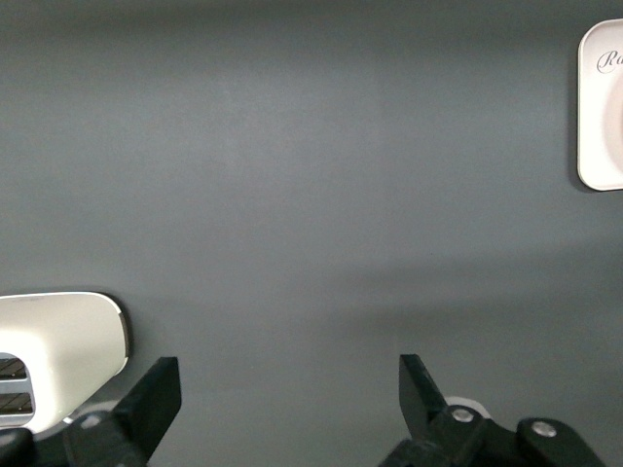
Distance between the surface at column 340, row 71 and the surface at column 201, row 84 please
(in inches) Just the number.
7.7
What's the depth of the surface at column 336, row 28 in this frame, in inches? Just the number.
20.1
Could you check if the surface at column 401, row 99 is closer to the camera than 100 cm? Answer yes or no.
Yes.
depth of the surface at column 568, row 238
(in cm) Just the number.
53.8
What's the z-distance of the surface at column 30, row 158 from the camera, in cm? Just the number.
54.5
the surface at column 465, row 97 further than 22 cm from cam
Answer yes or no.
Yes.
